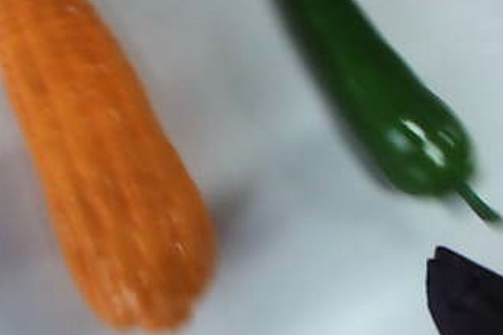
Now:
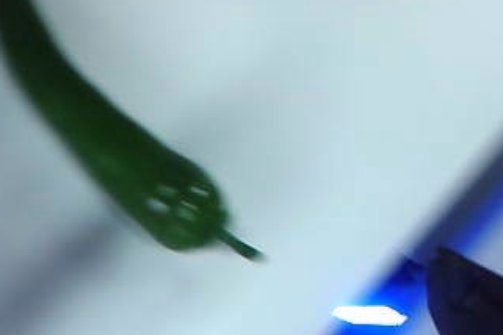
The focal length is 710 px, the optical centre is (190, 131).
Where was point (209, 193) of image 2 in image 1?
[456, 143]
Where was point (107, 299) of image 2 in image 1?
[315, 240]
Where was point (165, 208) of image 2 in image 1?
[407, 146]
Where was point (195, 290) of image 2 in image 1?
[408, 255]
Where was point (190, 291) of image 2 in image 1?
[403, 255]
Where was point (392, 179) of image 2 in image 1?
out of view
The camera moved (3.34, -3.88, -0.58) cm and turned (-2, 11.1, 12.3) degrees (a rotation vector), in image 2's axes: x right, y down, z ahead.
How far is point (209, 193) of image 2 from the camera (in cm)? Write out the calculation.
Same point in image 1: (456, 143)
Lens distortion: small
With the camera's turn undone = (456, 143) rotated by (2, -11.1, -12.3) degrees = (303, 78)
Shift in y = 78 - 193 = -115 px
Pixels from centre = 78 - 131 = -53 px
Depth = (focal length * move down - pixels from centre * move ahead) / shift = (710 * (-3.88) - (-53) * (-0.58)) / (-115) = (-2754.8 - 30.74) / (-115) = -2785.54 / (-115) = 24.2 cm
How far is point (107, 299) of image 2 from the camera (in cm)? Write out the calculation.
Same point in image 1: (315, 240)
Lens distortion: small
With the camera's turn undone = (315, 240) rotated by (2, -11.1, -12.3) degrees = (194, 199)
Shift in y = 199 - 299 = -100 px
Pixels from centre = 199 - 131 = 68 px
Depth = (focal length * move down - pixels from centre * move ahead) / shift = (710 * (-3.88) - 68 * (-0.58)) / (-100) = (-2754.8 - (-39.44)) / (-100) = -2715.36 / (-100) = 27.2 cm
